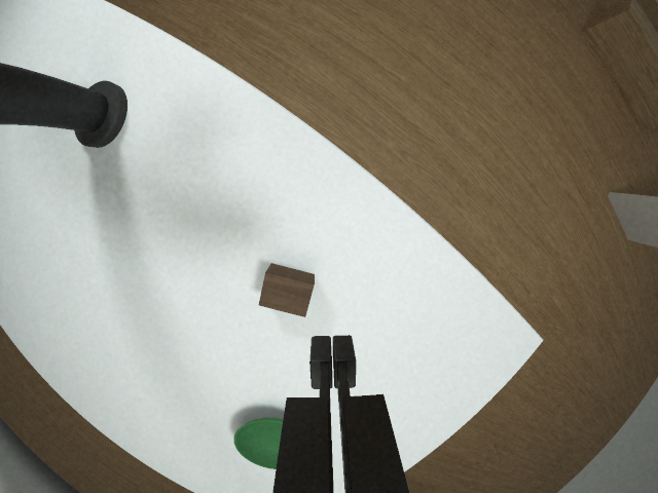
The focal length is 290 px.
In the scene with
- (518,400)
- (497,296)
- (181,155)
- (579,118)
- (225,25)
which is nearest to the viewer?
(181,155)

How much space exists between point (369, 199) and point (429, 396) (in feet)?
0.98

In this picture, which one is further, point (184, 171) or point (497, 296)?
point (497, 296)

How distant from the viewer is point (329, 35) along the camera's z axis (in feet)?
3.49

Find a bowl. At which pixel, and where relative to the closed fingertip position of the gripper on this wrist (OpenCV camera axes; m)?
(260, 441), offset (-0.108, 0.253, 0.242)

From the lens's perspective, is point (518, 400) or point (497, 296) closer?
point (497, 296)

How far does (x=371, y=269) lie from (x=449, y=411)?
27.8 cm

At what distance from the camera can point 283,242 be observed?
12.76 inches

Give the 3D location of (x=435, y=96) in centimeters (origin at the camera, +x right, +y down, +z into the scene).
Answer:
(47.6, -67.3, 113.1)

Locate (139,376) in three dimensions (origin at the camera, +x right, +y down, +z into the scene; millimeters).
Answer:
(-294, 201, 356)

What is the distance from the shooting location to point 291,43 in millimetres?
1067

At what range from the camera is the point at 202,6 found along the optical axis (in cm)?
99.6

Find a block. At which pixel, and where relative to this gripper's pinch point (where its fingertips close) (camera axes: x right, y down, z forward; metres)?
[287,290], offset (-0.044, -0.005, 0.159)

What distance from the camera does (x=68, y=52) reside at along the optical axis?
25.3 centimetres

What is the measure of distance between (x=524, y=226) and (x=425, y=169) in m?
0.63

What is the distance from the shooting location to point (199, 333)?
1.125 ft

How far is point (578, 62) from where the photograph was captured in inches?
42.36

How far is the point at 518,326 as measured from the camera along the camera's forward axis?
1.178 ft

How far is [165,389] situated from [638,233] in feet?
8.03
